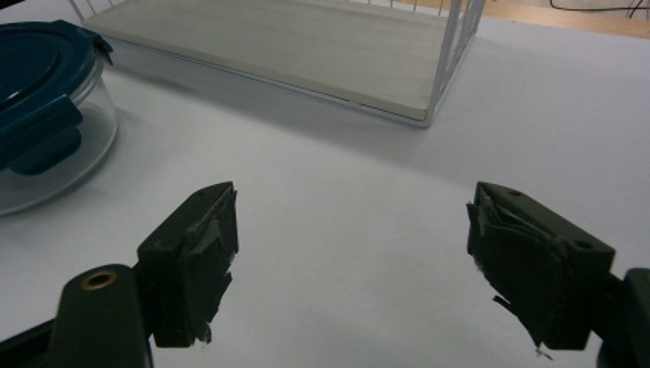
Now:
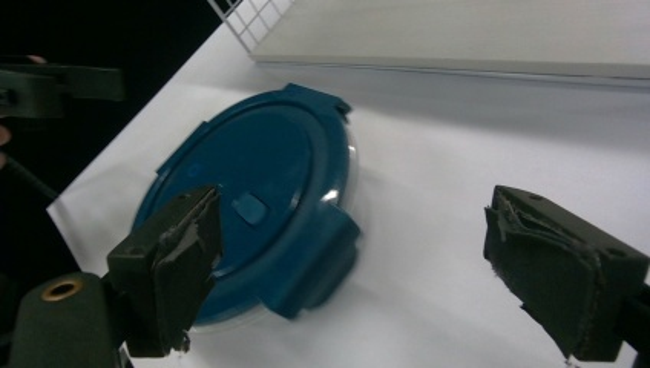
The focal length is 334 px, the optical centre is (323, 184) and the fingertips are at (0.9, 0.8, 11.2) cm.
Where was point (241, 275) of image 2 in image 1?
out of view
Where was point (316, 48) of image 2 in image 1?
[154, 34]
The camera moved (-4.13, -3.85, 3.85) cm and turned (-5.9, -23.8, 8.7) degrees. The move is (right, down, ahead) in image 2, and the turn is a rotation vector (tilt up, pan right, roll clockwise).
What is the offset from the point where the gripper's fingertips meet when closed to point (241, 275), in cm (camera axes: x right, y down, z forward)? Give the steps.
Match in image 1: out of view, so can't triangulate
Depth by eye ≈ 15.1 cm
Right of the camera = (x − centre x) × depth ÷ focal length = (241 − 323) × 15.1 ÷ 334 = -3.7 cm
Down from the camera = (y − centre y) × depth ÷ focal length = (275 − 184) × 15.1 ÷ 334 = 4.1 cm
From the fingertips = (right, down, depth) − fingertips = (-3.7, 4.1, 15.1) − (0.9, 0.8, 11.2) = (-4.6, 3.3, 3.9) cm
Between the fingers? no
